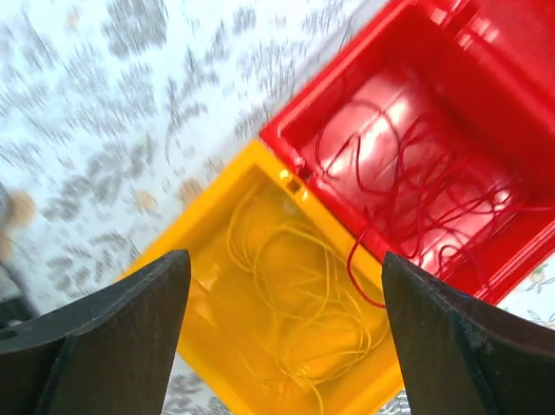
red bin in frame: Yes
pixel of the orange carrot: No orange carrot in view
